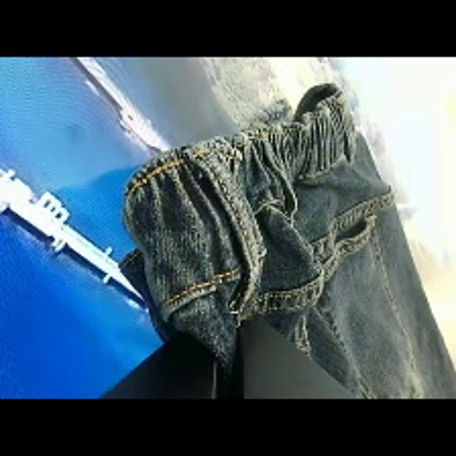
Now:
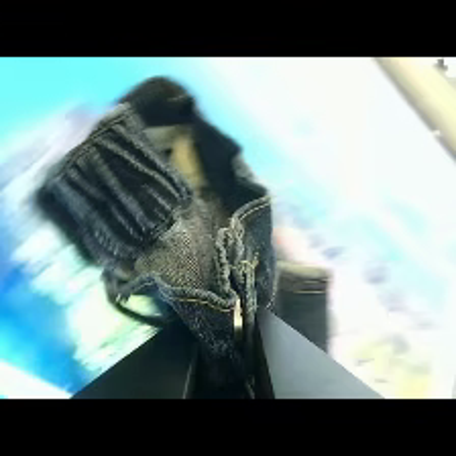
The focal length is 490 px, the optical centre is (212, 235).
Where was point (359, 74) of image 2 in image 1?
out of view
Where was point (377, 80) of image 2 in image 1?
out of view
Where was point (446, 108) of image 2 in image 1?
out of view
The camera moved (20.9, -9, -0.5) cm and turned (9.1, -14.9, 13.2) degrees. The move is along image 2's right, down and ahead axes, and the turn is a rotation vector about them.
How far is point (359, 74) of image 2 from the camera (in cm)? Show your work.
In image 1: out of view, so can't triangulate
Estimated depth ≈ 64.0 cm
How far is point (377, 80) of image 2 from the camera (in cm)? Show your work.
In image 1: out of view, so can't triangulate
Estimated depth ≈ 65.9 cm
